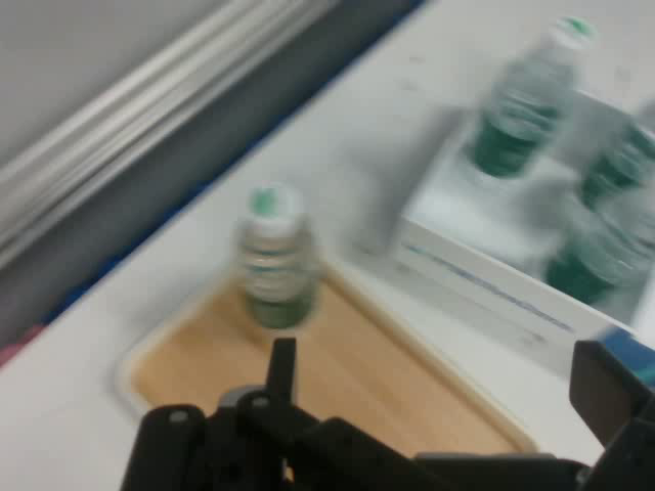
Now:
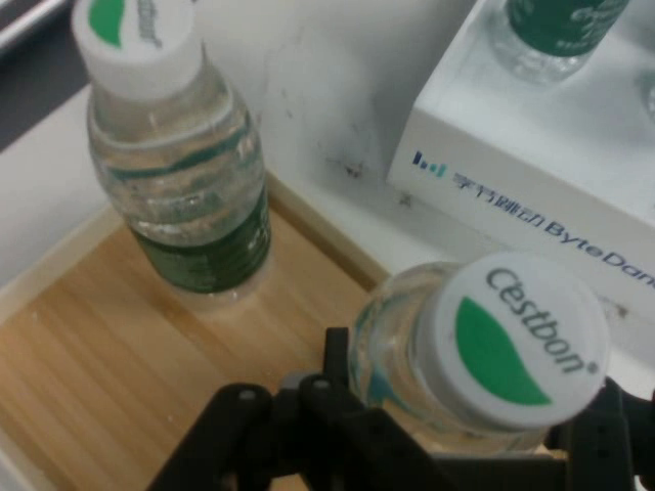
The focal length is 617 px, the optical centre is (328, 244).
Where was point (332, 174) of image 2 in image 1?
[354, 252]
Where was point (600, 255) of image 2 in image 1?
[521, 304]
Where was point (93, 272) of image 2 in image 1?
[208, 316]
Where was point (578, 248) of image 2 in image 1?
[507, 300]
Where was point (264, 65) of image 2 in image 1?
[310, 181]
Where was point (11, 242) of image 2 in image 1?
[158, 298]
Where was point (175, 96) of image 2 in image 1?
[281, 235]
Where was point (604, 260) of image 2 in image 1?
[524, 308]
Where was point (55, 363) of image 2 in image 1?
[188, 371]
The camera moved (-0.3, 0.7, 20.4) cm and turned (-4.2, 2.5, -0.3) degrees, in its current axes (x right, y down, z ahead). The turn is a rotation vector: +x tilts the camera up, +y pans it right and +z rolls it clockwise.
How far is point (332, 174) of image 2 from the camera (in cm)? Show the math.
Match in image 1: (354, 252)
Lens distortion: small
With the camera's turn undone = (354, 252) rotated by (4.2, -2.5, 0.3) degrees = (327, 207)
Shift in y = 207 - 174 = 33 px
Pixels from centre = 207 - 244 = -37 px
Depth = (focal length * move down - pixels from centre * move ahead) / shift = (617 * 0.7 - (-37) * 20.4) / 33 = (431.9 - (-754.8)) / 33 = 1186.7 / 33 = 36.0 cm
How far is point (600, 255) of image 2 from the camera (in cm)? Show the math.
Match in image 1: (521, 304)
Lens distortion: small
With the camera's turn undone = (521, 304) rotated by (4.2, -2.5, 0.3) degrees = (491, 259)
Shift in x = 491 - 600 = -109 px
Pixels from centre = 491 - 328 = 163 px
Depth = (focal length * move right - pixels from centre * move ahead) / shift = (617 * (-0.3) - 163 * 20.4) / (-109) = (-185.1 - 3325.2) / (-109) = -3510.3 / (-109) = 32.2 cm
